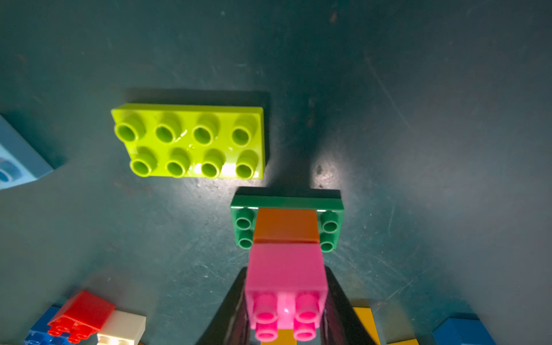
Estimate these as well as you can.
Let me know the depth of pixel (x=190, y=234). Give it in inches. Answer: The camera is 5.4 inches from pixel (x=190, y=234).
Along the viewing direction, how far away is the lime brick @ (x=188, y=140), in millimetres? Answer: The depth is 88 millimetres.
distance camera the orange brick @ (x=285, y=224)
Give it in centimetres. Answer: Somewhere near 9.8 centimetres.
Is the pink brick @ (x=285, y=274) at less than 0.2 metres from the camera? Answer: Yes.
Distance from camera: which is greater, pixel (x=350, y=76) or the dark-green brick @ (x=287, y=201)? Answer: The dark-green brick @ (x=287, y=201).
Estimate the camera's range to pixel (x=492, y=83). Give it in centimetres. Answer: Estimated at 8.2 centimetres.
